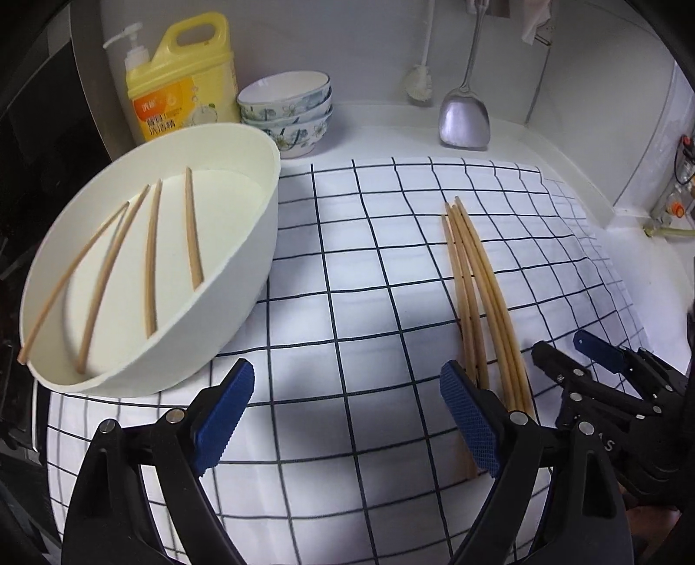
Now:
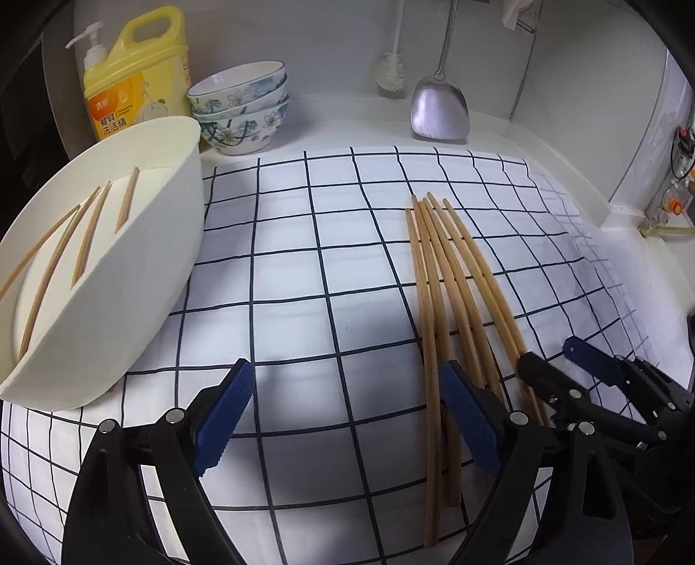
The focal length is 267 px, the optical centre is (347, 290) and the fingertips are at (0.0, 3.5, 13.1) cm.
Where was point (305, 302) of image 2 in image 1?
[370, 292]
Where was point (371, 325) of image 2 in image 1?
[421, 310]
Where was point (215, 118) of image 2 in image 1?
[269, 126]
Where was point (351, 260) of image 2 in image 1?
[402, 258]
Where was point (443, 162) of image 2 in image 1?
[469, 172]
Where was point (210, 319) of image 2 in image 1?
[292, 306]
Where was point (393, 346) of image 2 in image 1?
[438, 326]
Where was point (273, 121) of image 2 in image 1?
[320, 130]
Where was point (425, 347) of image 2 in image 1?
[463, 326]
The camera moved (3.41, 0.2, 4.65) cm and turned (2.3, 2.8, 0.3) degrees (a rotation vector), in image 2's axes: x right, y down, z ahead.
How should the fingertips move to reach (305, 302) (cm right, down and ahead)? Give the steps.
In image 1: (370, 292)
Lens distortion: small
Without the rotation = (370, 292) rotated by (-2.3, -2.8, -0.3) degrees = (357, 303)
Disparity in x = 357 - 305 = 52 px
Pixels from centre = 357 - 347 = 10 px
Depth = (focal length · move right - pixels from centre · move ahead) / disparity = (267 · 3.41 - 10 · 4.65) / 52 = (910.47 - 46.5) / 52 = 863.97 / 52 = 16.6 cm
Right of the camera = (x - centre x) · depth / focal length = (305 - 347) · 16.6 / 267 = -2.6 cm
Down from the camera = (y - centre y) · depth / focal length = (302 - 290) · 16.6 / 267 = 0.7 cm
Offset = (right, down, depth) - fingertips = (-2.6, 0.7, 16.6) - (0.0, 3.5, 13.1) = (-2.6, -2.8, 3.5) cm
If I closed now, would that point be between the fingertips? no
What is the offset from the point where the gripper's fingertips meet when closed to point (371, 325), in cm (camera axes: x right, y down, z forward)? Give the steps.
In image 1: (421, 310)
Lens distortion: too large to triangulate
Estimated depth ≈ 15.5 cm
Right of the camera = (x - centre x) · depth / focal length = (371 - 347) · 15.5 / 267 = 1.4 cm
Down from the camera = (y - centre y) · depth / focal length = (325 - 290) · 15.5 / 267 = 2.0 cm
Offset = (right, down, depth) - fingertips = (1.4, 2.0, 15.5) - (0.0, 3.5, 13.1) = (1.4, -1.5, 2.4) cm
If I closed now, would that point be between the fingertips? no
